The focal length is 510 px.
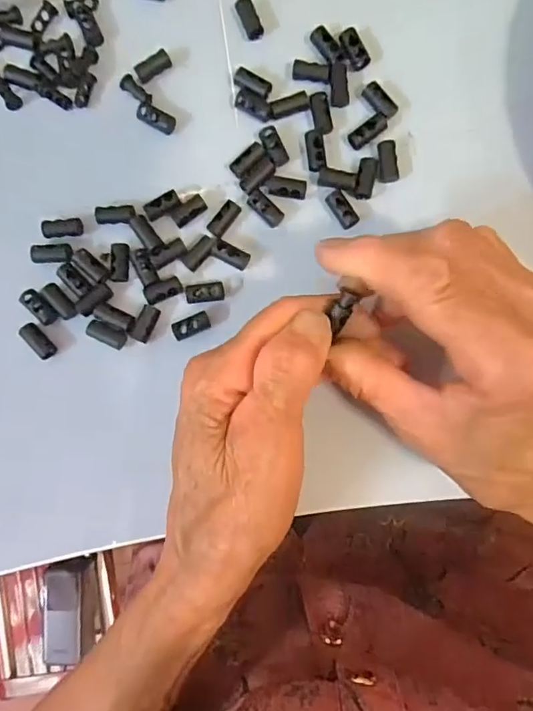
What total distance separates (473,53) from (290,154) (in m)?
0.101

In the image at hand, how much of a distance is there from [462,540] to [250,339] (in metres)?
0.276

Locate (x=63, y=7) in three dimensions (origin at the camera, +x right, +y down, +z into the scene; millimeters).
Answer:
(-102, -175, 256)

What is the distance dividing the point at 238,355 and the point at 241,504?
0.053 meters

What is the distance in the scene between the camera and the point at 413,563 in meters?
0.361

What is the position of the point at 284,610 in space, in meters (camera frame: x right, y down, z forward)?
(0.011, 0.162, 0.323)

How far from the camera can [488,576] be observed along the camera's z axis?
14.08 inches

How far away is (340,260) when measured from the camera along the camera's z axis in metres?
0.180

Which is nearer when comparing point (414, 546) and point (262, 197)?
point (262, 197)

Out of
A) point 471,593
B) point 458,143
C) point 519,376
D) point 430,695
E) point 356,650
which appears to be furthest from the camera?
point 471,593

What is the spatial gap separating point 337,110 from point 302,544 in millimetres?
290

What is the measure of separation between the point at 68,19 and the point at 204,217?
12.2cm

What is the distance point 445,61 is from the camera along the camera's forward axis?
0.814ft

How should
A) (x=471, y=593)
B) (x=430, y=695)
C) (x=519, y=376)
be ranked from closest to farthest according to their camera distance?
(x=519, y=376), (x=430, y=695), (x=471, y=593)

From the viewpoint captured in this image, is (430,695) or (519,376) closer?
(519,376)

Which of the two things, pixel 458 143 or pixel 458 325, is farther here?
pixel 458 143

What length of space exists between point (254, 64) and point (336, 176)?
7.2 centimetres

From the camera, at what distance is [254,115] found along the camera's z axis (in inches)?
9.91

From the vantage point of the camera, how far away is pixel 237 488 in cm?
17.3

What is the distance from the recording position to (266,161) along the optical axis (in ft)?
0.805

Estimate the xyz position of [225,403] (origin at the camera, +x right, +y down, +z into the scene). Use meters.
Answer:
(-0.015, 0.017, 0.183)

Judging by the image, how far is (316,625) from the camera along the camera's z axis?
295 mm

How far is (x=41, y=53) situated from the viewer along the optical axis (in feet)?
0.839
